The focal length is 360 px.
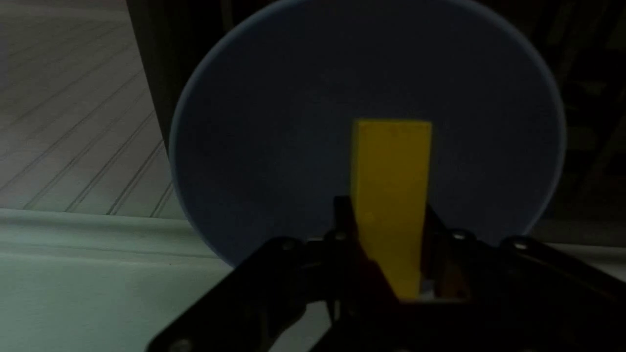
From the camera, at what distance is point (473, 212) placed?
19.2 cm

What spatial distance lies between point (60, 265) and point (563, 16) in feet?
1.357

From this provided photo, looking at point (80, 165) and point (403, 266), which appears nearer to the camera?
point (403, 266)

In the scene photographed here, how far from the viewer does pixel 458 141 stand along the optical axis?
0.184 meters

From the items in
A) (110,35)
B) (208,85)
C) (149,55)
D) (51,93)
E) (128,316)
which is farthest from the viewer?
(110,35)

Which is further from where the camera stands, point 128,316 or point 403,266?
point 128,316

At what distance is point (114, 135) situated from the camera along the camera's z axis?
46.5 cm

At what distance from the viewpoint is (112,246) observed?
0.332 m

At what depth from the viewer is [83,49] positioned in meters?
0.705

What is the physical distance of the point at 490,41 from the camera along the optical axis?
0.134 metres

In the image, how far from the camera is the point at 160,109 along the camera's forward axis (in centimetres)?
20.5

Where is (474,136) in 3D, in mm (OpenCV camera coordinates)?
(79, -21, 179)

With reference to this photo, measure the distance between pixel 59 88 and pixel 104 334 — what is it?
0.459 metres

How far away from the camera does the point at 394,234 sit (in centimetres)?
14.9

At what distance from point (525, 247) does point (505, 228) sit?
68 millimetres

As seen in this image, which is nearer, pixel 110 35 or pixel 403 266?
pixel 403 266

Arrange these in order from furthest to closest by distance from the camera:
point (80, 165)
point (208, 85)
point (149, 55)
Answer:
point (80, 165) → point (149, 55) → point (208, 85)

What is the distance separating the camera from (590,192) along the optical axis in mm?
247

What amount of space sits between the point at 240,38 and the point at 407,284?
0.117m

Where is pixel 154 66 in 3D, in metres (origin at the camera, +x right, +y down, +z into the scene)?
(-0.084, -0.058, 0.188)

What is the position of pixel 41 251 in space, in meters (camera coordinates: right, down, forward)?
(-0.252, 0.068, 0.331)

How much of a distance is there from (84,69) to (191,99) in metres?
0.628

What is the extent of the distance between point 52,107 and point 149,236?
328mm
